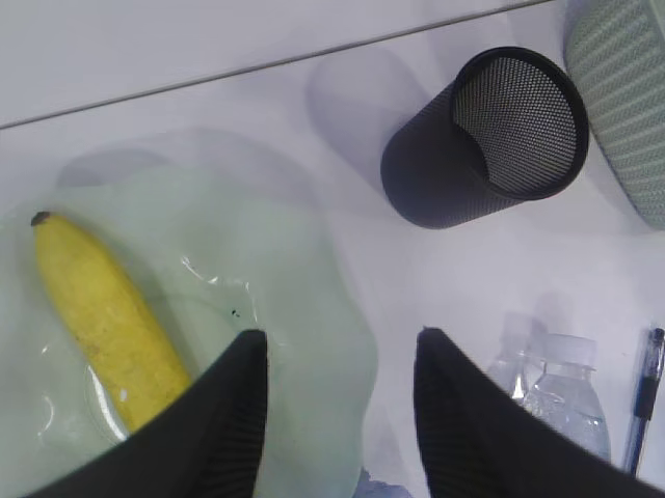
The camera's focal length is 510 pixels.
Q1. If the arm picks up objects in order from the right of the image to the left, which does it grab first, the bottle located at (x=562, y=398) or the yellow banana?
A1. the bottle

Q2. To tap the yellow banana on the edge nearest to the gripper, which edge should the gripper aim for, right or left as seen by the camera?
A2. right

